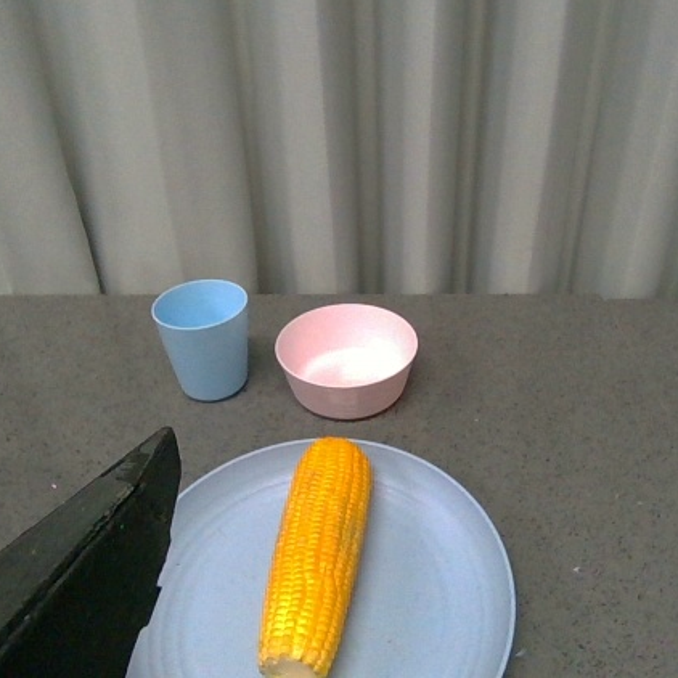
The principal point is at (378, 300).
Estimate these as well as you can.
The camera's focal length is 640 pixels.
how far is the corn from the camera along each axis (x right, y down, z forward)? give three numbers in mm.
-34, 146, 351
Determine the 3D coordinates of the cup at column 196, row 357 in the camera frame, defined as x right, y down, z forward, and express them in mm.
-146, 46, 514
